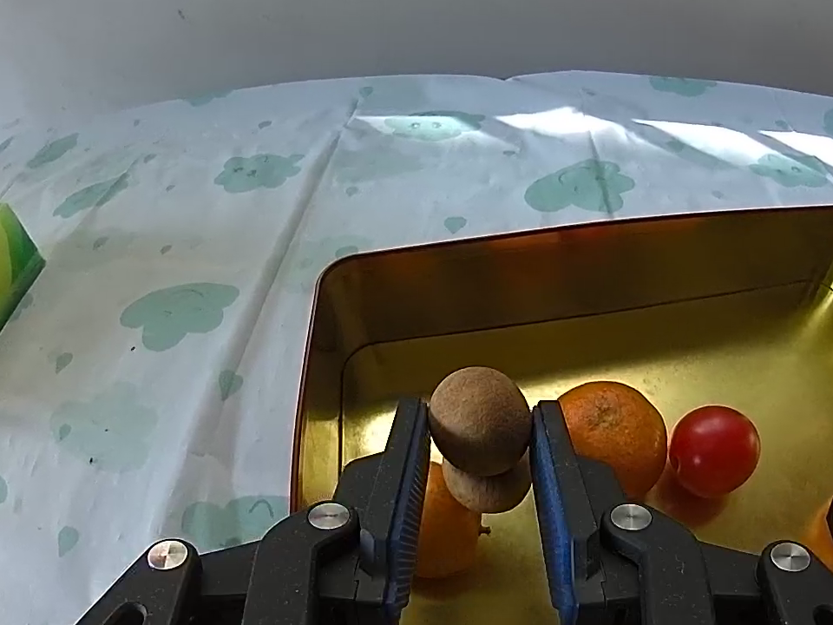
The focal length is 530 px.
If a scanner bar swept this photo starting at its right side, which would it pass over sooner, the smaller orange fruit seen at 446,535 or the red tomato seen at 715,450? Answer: the red tomato
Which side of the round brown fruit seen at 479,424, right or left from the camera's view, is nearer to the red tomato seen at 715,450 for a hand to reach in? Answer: right
